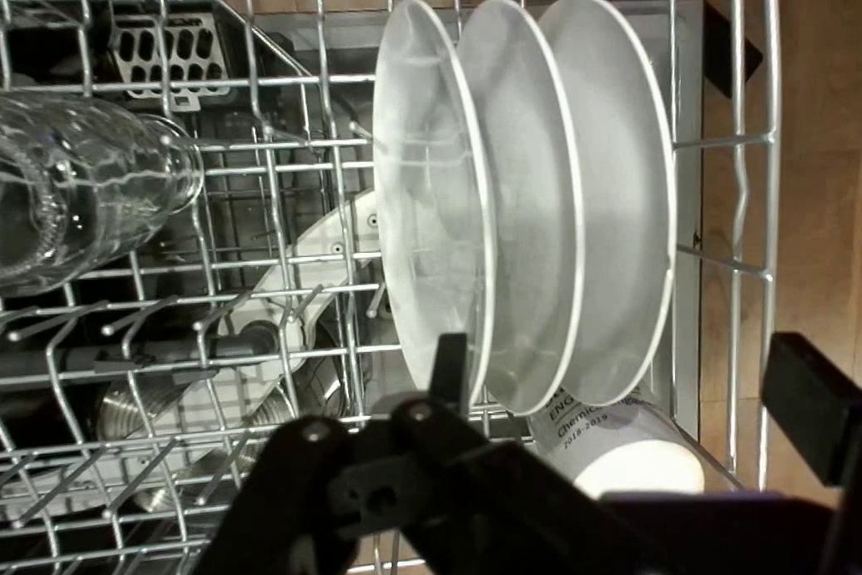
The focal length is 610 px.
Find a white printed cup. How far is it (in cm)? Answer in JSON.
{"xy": [615, 447], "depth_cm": 32.1}
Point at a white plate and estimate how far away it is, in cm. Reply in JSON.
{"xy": [607, 73], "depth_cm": 25.2}
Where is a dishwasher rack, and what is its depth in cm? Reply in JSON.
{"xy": [66, 547], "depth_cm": 41.7}
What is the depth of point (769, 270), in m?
0.27
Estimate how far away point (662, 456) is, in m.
0.33
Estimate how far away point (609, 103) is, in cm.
25.4
